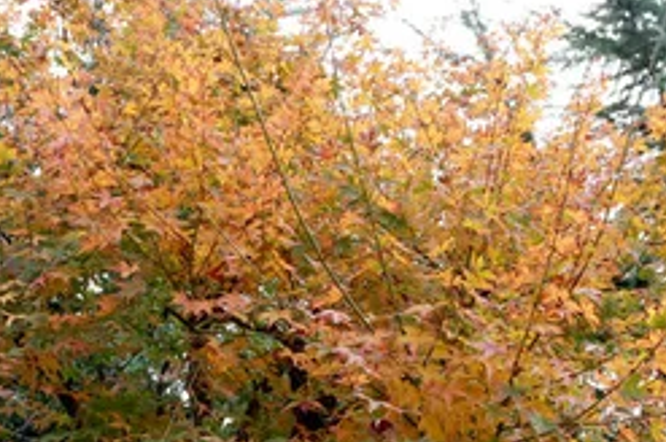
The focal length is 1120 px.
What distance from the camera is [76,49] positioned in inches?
213

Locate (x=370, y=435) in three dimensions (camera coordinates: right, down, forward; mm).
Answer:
(113, 642, 3309)

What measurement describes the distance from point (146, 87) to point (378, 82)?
3.29ft

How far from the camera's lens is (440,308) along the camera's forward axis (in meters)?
3.35

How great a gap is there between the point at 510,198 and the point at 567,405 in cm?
95

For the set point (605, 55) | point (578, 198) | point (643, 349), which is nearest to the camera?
point (643, 349)

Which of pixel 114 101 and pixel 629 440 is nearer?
pixel 629 440

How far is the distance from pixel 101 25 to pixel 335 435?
290 centimetres

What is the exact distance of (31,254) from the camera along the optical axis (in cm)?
397

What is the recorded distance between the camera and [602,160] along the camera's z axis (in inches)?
166

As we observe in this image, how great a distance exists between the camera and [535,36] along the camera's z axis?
159 inches

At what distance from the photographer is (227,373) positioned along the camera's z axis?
389 centimetres

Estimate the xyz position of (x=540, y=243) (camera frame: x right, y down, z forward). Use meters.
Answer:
(0.64, 0.07, 3.43)

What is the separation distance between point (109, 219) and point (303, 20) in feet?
7.08

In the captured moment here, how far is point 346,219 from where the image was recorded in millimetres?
3583

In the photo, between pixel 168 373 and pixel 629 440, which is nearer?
pixel 629 440

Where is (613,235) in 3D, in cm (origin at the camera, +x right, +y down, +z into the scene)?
(91, 5, 360)

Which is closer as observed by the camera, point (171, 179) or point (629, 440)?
point (629, 440)

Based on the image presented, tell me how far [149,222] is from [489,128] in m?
1.29

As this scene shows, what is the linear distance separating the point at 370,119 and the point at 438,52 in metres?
1.02

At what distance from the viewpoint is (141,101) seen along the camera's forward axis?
13.5 feet

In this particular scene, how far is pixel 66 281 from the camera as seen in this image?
4024mm

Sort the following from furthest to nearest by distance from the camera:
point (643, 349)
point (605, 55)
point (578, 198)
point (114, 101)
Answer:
point (605, 55) → point (114, 101) → point (578, 198) → point (643, 349)
